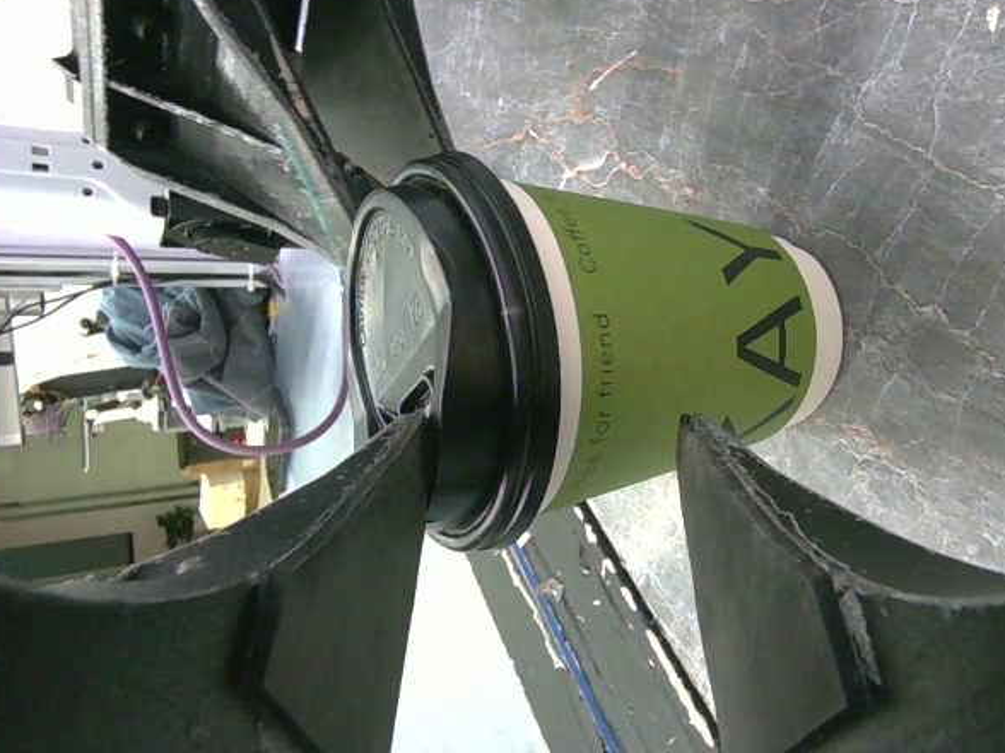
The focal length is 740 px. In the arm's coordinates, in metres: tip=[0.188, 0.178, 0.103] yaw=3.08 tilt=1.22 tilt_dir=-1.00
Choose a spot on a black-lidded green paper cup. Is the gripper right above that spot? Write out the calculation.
Black-lidded green paper cup: at (628, 316)
Going straight down, the gripper lands at: (554, 428)
Error right in the picture ≈ 0.004 m
Error up in the picture ≈ 0.022 m
Picture right, in the arm's axes = (cos(yaw), sin(yaw)) = (cos(3.08), sin(3.08)) = (-0.998, 0.062)
Picture up, in the arm's axes = (-sin(yaw), cos(yaw)) = (-0.062, -0.998)
Move = error right × picture right + error up × picture up = 0.004 × (-0.998, 0.062) + 0.022 × (-0.062, -0.998) = (-0.005, -0.022) m
New position = tip + move = (0.188, 0.178) + (-0.005, -0.022) = (0.183, 0.156) m
Length of the move = √((-0.005)² + (-0.022)²) = 0.023 m
Lined up (within 0.02 m)? 0.023 ≥ 0.02, so no
